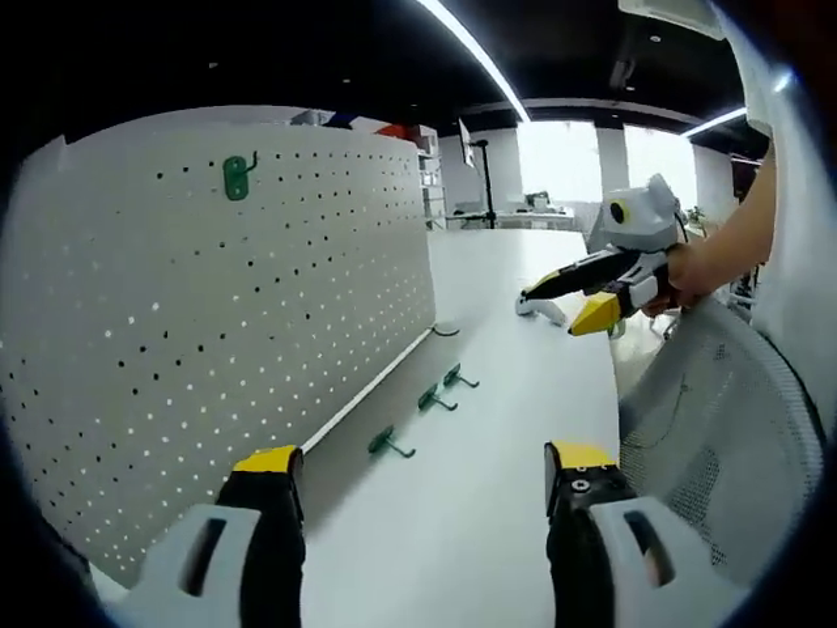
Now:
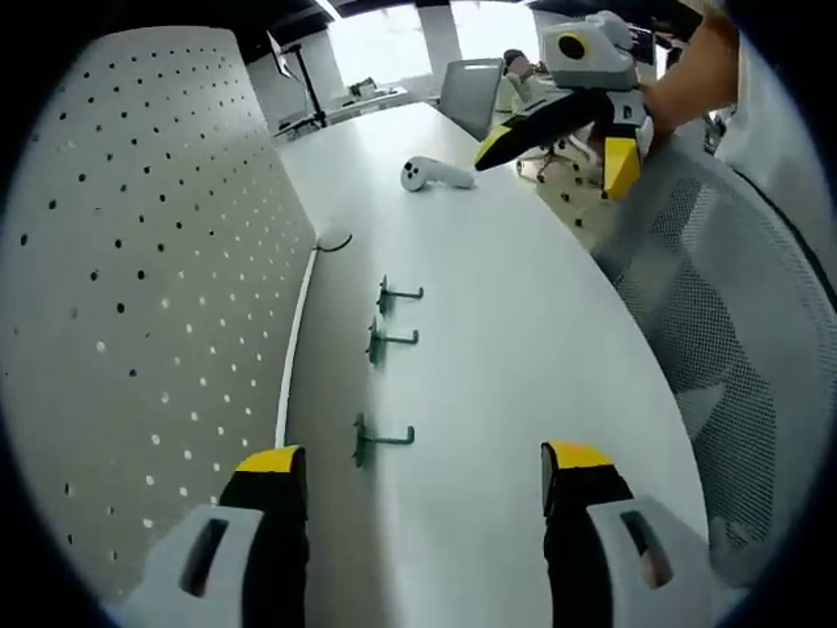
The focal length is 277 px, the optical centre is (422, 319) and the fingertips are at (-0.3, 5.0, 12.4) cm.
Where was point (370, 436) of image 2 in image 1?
[389, 440]
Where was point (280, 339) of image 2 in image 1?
[364, 377]
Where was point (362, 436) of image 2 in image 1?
[385, 438]
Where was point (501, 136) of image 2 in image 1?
[549, 279]
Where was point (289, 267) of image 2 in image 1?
[403, 332]
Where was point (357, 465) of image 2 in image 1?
[370, 451]
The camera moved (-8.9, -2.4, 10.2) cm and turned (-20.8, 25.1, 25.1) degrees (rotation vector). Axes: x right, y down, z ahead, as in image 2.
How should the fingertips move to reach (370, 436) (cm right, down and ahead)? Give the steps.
Match in image 1: (389, 440)
Lens distortion: too large to triangulate
Depth by eye ~ 20.5 cm
Right of the camera ~ -4.2 cm
Down from the camera ~ 9.3 cm
From the fingertips = (right, down, depth) - fingertips = (-4.2, 9.3, 20.5) - (-0.3, 5.0, 12.4) = (-3.9, 4.3, 8.1) cm
Would closing now pinch that exact spot? no
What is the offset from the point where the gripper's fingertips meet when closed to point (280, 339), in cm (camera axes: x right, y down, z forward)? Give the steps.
Match in image 1: (364, 377)
Lens distortion: too large to triangulate
Depth by eye ~ 25.5 cm
Right of the camera ~ -14.4 cm
Down from the camera ~ 2.0 cm
From the fingertips = (right, down, depth) - fingertips = (-14.4, 2.0, 25.5) - (-0.3, 5.0, 12.4) = (-14.1, -3.0, 13.1) cm
Would closing now pinch that exact spot? no
